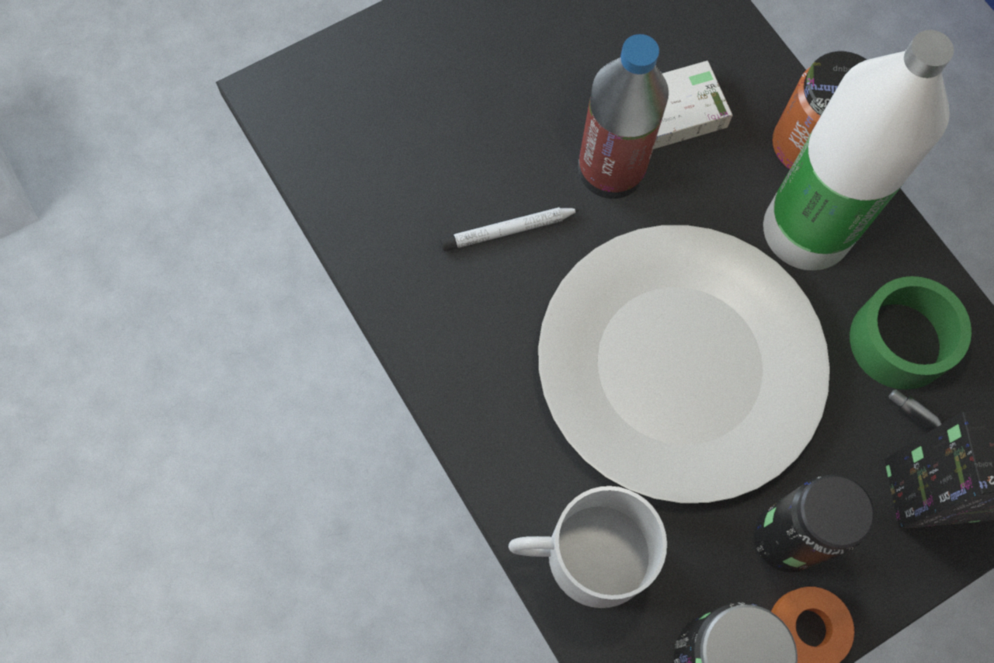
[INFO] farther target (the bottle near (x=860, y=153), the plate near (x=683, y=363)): the plate
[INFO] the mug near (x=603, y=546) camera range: 0.959 meters
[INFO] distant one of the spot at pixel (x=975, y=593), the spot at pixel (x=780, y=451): the spot at pixel (x=975, y=593)
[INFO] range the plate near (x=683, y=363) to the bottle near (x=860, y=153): 0.263 meters
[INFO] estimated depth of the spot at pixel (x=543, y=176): 1.081 meters
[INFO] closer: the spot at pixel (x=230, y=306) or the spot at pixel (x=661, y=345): the spot at pixel (x=661, y=345)
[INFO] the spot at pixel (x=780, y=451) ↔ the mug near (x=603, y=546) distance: 0.182 meters
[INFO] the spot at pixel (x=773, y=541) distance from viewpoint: 0.907 meters
